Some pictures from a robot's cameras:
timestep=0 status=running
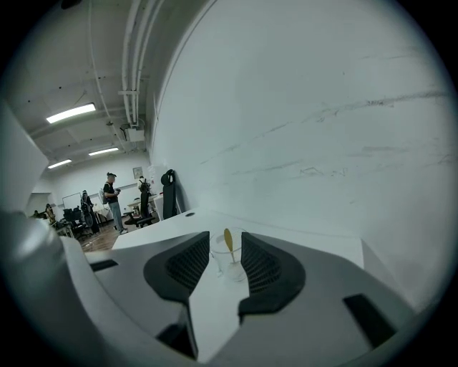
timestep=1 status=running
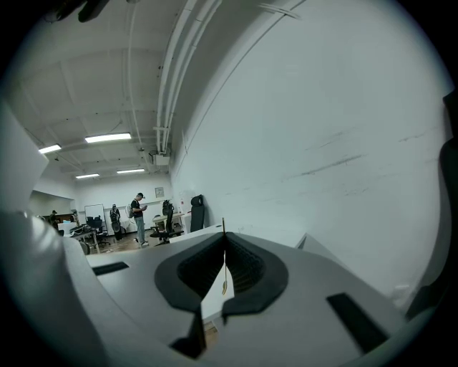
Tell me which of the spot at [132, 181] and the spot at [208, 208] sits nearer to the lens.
the spot at [208, 208]
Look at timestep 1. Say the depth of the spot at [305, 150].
46.2 centimetres
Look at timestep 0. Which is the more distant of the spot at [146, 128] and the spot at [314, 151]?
the spot at [146, 128]
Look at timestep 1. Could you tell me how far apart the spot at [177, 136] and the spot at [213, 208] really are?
258.5 centimetres
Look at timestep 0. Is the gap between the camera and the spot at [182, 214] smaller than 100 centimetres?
yes
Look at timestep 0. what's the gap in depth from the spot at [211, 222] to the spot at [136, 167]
388.2 centimetres
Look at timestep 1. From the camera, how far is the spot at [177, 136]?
292.0 centimetres
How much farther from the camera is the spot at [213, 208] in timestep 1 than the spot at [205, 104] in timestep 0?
95.5 centimetres
